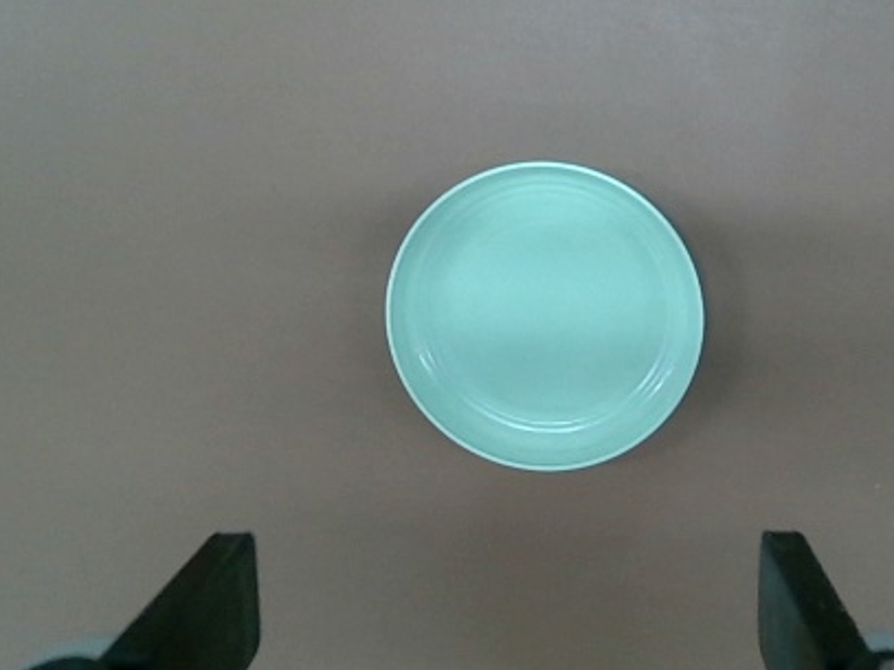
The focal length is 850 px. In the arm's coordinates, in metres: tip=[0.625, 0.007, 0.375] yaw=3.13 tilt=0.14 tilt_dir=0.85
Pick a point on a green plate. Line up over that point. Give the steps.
Green plate: at (543, 319)
Going straight down, the gripper lands at: (602, 213)
Error right in the image ≈ -0.038 m
Error up in the image ≈ -0.068 m
Image right, in the arm's axes = (cos(yaw), sin(yaw)) = (cos(3.13), sin(3.13)) = (-1.000, 0.012)
Image up, in the arm's axes = (-sin(yaw), cos(yaw)) = (-0.012, -1.000)
Move = error right × image right + error up × image up = -0.038 × (-1.000, 0.012) + (-0.068) × (-0.012, -1.000) = (0.039, 0.068) m
Target = tip + move = (0.625, 0.007) + (0.039, 0.068) = (0.664, 0.075) m
Distance to move = √(0.039² + 0.068²) = 0.078 m
Lined up to begin with (within 0.02 m)? 0.078 ≥ 0.02, so no
